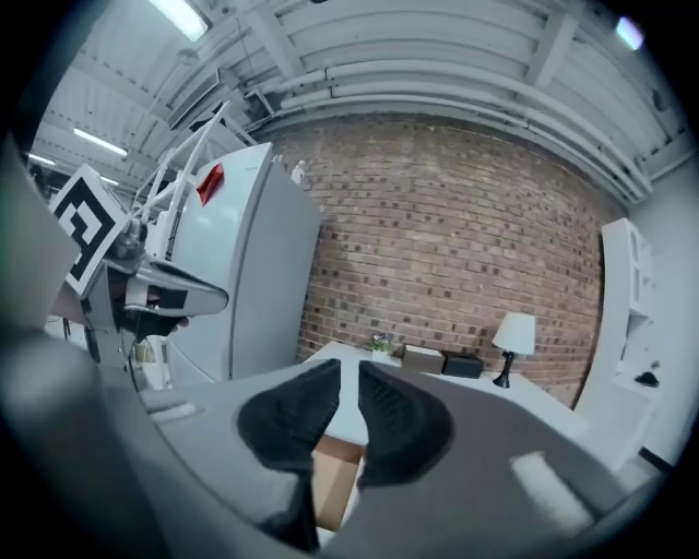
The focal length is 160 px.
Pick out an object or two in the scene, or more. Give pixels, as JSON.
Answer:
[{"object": "drawer", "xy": [334, 485]}]

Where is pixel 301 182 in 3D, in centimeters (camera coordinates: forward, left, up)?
(113.4, 36.1, 73.4)

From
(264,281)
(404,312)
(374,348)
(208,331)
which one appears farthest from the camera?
(404,312)

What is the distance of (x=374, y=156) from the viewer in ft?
3.31

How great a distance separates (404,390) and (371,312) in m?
0.89

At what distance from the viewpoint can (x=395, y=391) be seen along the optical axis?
68 millimetres

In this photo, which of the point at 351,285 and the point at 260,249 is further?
the point at 351,285

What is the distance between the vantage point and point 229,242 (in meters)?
0.44

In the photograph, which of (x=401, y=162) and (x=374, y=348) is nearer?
(x=374, y=348)

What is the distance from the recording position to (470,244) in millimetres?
825

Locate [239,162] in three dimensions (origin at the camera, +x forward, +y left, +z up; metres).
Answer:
(0.469, 0.404, 0.432)

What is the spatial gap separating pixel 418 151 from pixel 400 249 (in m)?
0.75

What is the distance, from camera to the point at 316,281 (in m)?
1.03

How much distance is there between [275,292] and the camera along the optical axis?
69.3 cm

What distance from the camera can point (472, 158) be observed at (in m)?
0.84

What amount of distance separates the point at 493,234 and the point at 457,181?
15.78 inches

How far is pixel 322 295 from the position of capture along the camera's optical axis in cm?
101.6

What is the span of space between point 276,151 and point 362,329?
1.71 metres
